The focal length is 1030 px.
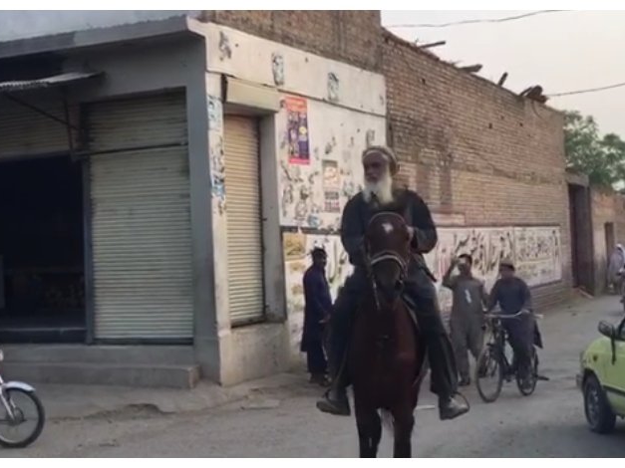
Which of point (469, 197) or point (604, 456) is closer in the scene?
point (604, 456)

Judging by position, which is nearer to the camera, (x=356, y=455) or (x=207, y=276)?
(x=356, y=455)

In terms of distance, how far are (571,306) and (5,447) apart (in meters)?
17.1

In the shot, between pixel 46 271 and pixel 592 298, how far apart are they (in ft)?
46.9

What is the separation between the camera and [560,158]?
985 inches

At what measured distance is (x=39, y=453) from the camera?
29.1 ft

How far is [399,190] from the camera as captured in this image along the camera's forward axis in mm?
6818

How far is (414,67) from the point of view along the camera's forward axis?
56.3ft

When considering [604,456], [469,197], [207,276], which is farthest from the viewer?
[469,197]

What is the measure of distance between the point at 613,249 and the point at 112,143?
1958 centimetres

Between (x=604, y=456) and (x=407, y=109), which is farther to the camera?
(x=407, y=109)

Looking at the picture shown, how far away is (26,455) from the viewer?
8.75 meters

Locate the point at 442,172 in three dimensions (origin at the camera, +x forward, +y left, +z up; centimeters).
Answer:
(1820, -228, 108)

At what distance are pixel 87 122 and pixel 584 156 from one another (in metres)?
27.7

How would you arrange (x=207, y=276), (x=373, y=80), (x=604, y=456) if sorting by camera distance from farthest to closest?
(x=373, y=80) > (x=207, y=276) > (x=604, y=456)

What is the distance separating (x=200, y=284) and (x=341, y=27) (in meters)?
4.87

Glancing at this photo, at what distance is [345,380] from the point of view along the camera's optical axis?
6.81 meters

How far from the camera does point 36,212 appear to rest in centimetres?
1719

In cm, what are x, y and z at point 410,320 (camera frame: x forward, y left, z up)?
(662, -63, -55)

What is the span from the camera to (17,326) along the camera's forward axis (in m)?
14.0

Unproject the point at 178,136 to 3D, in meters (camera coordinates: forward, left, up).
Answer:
(12.10, 1.57, 1.14)

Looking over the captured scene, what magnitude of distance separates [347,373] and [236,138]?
21.1ft

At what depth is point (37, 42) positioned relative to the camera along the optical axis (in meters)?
12.2
